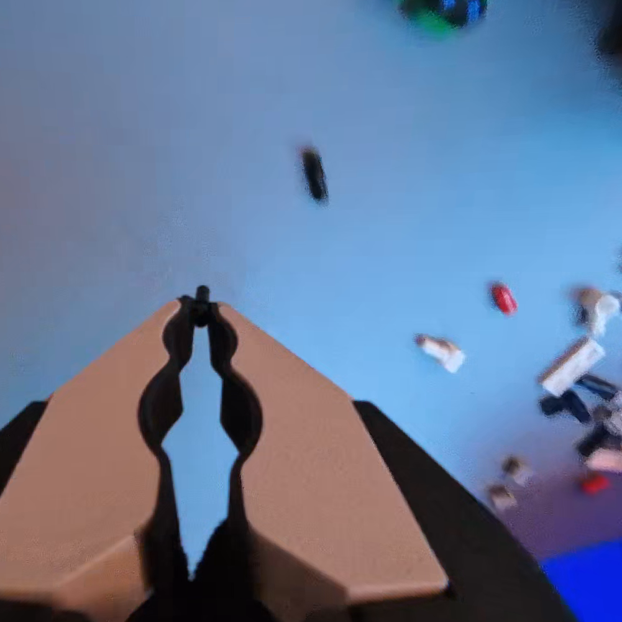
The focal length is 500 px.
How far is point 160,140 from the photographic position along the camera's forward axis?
165 mm

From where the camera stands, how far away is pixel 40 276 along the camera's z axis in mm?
170

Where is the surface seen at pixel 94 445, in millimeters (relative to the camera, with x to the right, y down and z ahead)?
(-37, 23, 78)

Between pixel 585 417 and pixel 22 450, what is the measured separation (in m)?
0.219

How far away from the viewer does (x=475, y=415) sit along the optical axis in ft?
0.737

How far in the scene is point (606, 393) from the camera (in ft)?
0.740

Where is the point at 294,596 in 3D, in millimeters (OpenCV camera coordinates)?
(-3, 39, 65)

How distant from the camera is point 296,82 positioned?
16.8 centimetres

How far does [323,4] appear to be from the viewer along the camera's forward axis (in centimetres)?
16.3

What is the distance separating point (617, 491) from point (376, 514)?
224 mm

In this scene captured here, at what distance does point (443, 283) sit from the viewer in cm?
20.1

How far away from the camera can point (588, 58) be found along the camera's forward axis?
0.603 ft

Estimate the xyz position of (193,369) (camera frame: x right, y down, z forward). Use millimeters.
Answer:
(-49, 24, 194)

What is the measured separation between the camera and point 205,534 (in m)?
0.224
